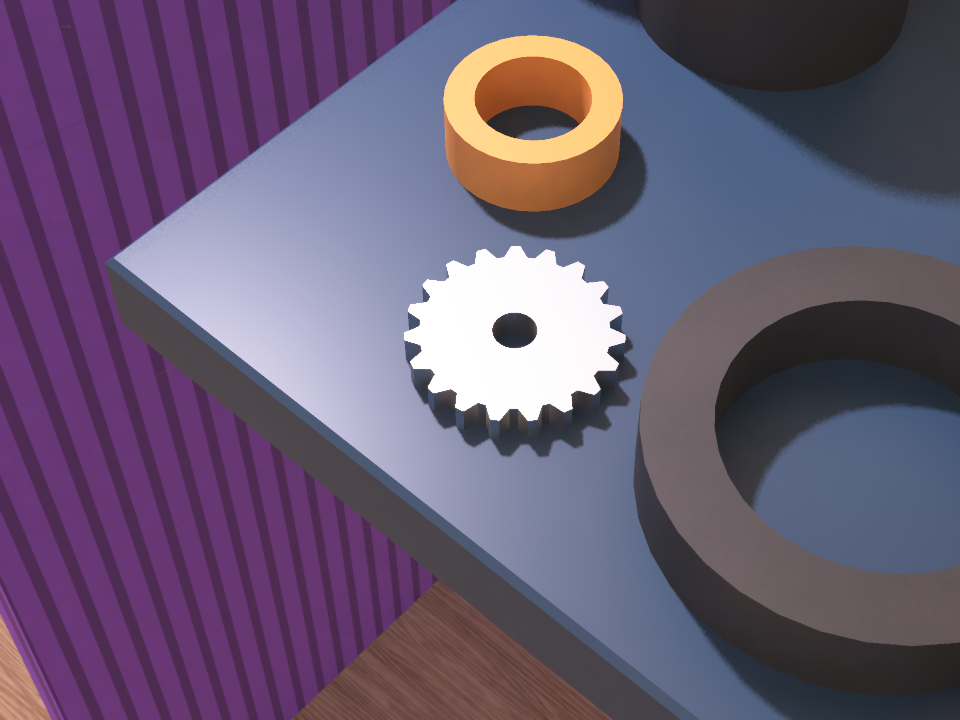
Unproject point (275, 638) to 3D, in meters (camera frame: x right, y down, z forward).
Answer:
(-0.127, 0.173, 1.087)

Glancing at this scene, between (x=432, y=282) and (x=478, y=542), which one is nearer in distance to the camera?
(x=478, y=542)

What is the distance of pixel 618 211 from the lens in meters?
0.47

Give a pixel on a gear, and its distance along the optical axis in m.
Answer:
(514, 376), 0.432 m

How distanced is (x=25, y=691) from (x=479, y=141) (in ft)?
2.76

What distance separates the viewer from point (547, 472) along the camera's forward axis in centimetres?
42.5

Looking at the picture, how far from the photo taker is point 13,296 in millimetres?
713

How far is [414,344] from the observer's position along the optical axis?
1.440 ft

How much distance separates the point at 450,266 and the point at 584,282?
1.38 inches

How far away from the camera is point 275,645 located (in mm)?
1093

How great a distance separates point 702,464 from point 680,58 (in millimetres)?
156

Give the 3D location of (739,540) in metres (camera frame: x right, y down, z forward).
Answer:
(0.057, 0.040, 0.385)

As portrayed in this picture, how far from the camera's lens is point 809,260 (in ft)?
1.42

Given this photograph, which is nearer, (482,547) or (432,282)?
(482,547)

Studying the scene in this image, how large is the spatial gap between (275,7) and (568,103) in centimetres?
28.0

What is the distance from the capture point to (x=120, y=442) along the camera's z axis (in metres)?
0.83

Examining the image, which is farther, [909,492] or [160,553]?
[160,553]

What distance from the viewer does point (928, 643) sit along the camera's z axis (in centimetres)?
36.9
